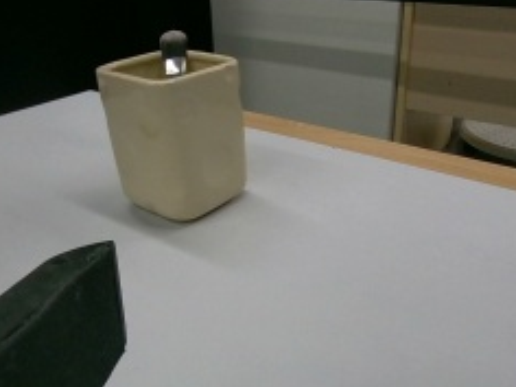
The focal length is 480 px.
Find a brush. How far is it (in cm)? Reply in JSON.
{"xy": [171, 42], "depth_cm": 34.9}
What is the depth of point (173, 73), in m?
0.36
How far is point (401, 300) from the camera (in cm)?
27.7
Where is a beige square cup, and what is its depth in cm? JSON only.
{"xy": [176, 121], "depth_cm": 30.7}
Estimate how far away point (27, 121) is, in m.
0.57
